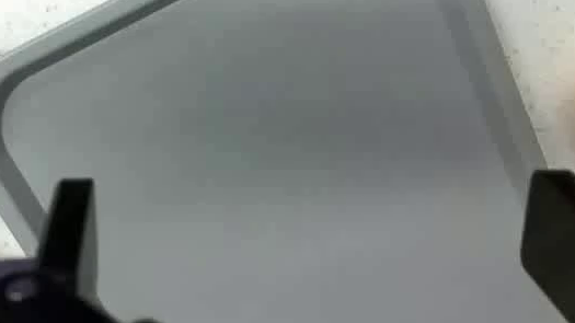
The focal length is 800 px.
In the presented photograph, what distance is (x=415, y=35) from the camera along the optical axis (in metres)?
0.48

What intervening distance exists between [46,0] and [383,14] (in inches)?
7.66

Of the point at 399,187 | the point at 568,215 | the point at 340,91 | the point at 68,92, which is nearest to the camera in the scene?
the point at 568,215

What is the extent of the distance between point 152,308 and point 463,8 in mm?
265

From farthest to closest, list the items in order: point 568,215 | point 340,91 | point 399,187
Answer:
1. point 399,187
2. point 340,91
3. point 568,215

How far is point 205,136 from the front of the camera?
48.1 centimetres

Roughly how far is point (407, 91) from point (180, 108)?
136mm

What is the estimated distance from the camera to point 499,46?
0.48 m

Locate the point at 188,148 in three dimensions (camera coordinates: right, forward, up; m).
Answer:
(-0.060, 0.482, 0.008)

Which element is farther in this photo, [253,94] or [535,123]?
[535,123]

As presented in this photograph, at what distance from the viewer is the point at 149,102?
46.7 centimetres

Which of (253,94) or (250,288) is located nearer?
(253,94)

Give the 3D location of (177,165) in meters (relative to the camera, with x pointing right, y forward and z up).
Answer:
(-0.067, 0.485, -0.003)

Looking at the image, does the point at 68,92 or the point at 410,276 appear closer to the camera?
the point at 68,92

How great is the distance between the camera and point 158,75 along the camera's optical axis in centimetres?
46.2

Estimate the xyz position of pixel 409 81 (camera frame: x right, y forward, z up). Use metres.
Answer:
(0.071, 0.491, 0.048)

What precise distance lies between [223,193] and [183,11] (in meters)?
0.12

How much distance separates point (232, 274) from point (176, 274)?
0.04 meters

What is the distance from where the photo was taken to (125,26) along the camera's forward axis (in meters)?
0.45

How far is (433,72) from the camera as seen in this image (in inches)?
19.36

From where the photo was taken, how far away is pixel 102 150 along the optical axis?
18.61 inches

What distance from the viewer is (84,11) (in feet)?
1.45
